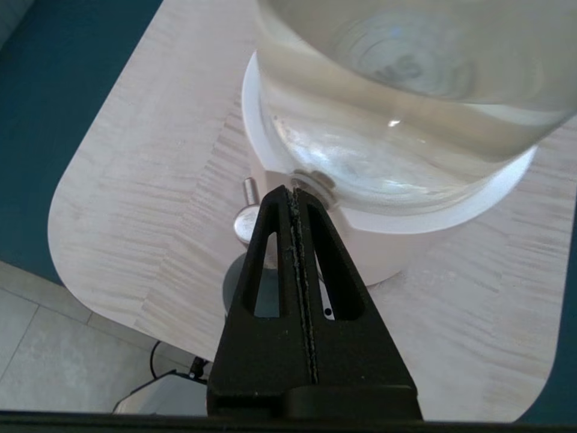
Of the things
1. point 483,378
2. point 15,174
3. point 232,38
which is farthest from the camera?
point 15,174

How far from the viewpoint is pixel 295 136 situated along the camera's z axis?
9.05 inches

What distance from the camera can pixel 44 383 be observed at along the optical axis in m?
1.12

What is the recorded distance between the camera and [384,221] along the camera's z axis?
0.798 ft

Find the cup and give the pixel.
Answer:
(230, 283)

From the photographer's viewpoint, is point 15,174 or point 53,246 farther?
point 15,174

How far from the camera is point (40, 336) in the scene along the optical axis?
115.3 centimetres

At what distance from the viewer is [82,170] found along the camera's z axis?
506 mm

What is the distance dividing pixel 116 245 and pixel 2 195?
1.777 ft

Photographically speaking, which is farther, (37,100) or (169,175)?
(37,100)

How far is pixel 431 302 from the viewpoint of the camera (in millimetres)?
469

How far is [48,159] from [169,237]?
0.56m

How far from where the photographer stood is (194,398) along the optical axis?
0.90 m

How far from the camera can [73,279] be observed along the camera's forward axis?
460 millimetres

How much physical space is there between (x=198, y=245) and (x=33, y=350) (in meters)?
1.03

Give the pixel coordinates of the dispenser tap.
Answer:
(246, 223)

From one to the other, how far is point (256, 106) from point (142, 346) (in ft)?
3.53

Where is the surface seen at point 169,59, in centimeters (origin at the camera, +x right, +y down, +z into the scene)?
(-18.1, -23.7, 57.3)

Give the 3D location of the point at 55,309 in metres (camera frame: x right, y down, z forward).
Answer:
(-0.749, 0.299, 1.174)
